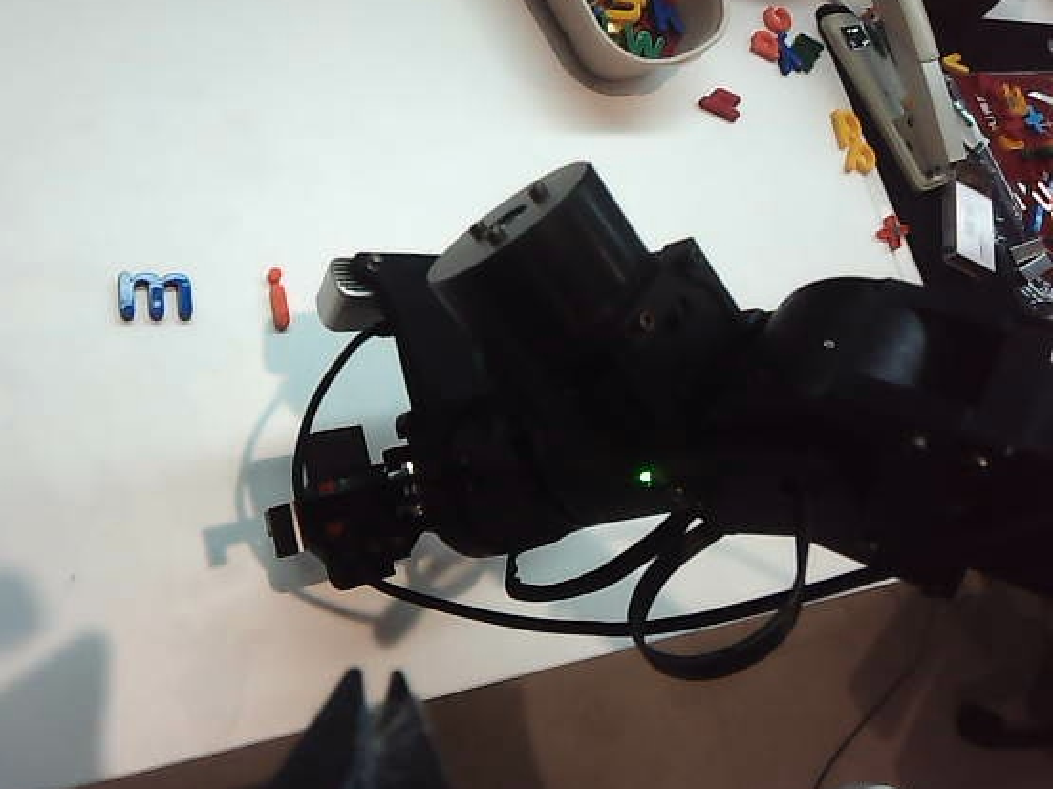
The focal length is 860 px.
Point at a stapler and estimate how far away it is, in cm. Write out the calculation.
Position in the image: (885, 48)
Endpoints: (871, 13), (940, 184)
Span in the image = sqrt((940 - 871)**2 + (184 - 13)**2) = 184 px
Physical span ~ 14.9 cm
Depth = focal length * physical span / span in the image = 860 * 14.9 / 184 = 69.6 cm
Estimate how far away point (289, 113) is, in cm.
50.1
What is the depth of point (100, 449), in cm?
40.1
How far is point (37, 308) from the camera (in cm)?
41.3
